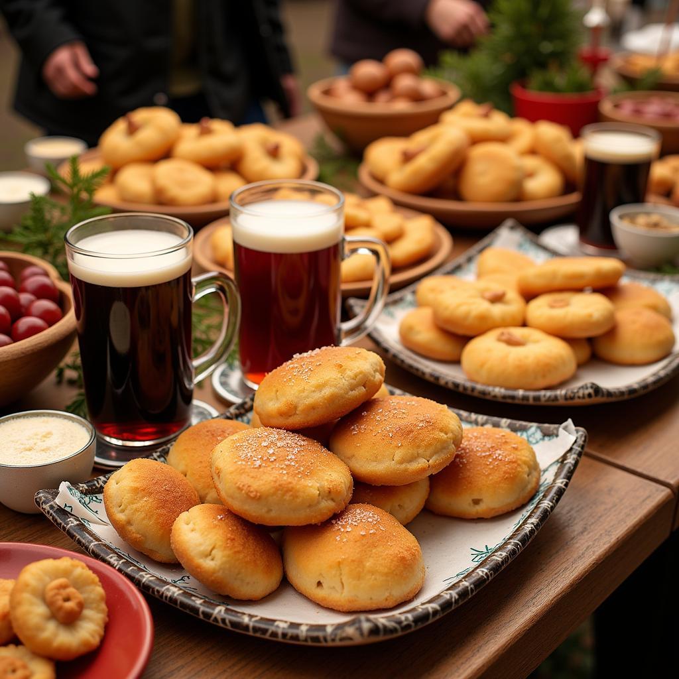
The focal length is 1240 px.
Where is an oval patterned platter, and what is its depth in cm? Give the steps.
Pixel: (304, 618)
Endpoints: (88, 553), (548, 516)
Span in the image = √((548 − 88)² + (553 − 516)²) = 461 px
Actual span ≈ 30.8 cm
Distance = focal length × actual span ÷ span in the image = 1240 × 30.8 ÷ 461 = 82.8 cm
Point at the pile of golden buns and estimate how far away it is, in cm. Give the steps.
Pixel: (317, 486)
Endpoints: (111, 516), (532, 452)
Span in the image = √((532 − 111)² + (516 − 452)²) = 426 px
Actual span ≈ 28.8 cm
Distance = focal length × actual span ÷ span in the image = 1240 × 28.8 ÷ 426 = 83.8 cm
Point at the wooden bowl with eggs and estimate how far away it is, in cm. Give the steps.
Pixel: (382, 100)
Endpoints: (316, 109), (457, 87)
Span in the image = √((457 − 316)² + (109 − 87)²) = 143 px
Actual span ≈ 20.0 cm
Distance = focal length × actual span ÷ span in the image = 1240 × 20.0 ÷ 143 = 173.4 cm
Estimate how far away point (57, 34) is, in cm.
189.2
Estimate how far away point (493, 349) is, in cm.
105.3
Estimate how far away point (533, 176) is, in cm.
151.7
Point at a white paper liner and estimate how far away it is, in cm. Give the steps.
Pixel: (430, 534)
Endpoints: (105, 542), (536, 501)
Span in the image = √((536 − 105)² + (542 − 501)²) = 433 px
Actual span ≈ 29.8 cm
Distance = focal length × actual span ÷ span in the image = 1240 × 29.8 ÷ 433 = 85.3 cm
